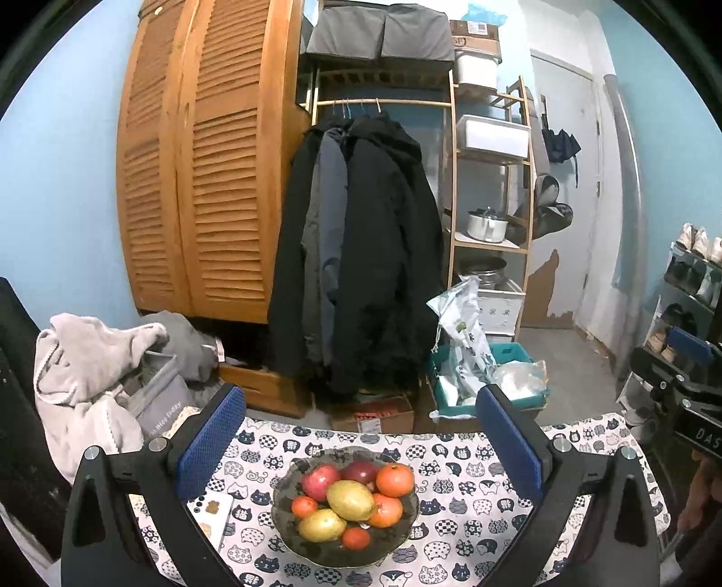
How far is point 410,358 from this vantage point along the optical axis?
0.793 meters

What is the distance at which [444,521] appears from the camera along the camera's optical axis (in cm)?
34.1

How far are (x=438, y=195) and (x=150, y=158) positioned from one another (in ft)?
3.759

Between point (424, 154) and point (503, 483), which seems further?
point (424, 154)

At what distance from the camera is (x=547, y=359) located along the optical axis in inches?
54.56

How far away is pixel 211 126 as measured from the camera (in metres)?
0.620

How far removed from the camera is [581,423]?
18.90 inches

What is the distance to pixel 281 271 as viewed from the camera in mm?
720

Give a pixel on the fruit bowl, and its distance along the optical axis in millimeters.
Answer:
[406,528], 344 millimeters

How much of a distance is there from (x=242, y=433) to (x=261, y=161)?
2.262 ft

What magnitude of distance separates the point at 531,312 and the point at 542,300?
0.122 metres

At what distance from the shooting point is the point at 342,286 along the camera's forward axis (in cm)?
67.3

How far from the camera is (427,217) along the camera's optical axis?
86.4 cm

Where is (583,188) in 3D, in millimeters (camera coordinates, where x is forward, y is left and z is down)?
(1294, -1531, -789)

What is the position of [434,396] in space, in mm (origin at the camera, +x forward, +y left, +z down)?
(727, -211, 257)

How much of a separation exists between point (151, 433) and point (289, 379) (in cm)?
54.2

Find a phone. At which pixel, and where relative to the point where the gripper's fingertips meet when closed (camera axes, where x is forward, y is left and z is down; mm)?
[211,516], offset (201, 262, 343)

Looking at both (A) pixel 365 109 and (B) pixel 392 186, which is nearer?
(B) pixel 392 186

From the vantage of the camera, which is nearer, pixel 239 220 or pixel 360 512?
pixel 360 512
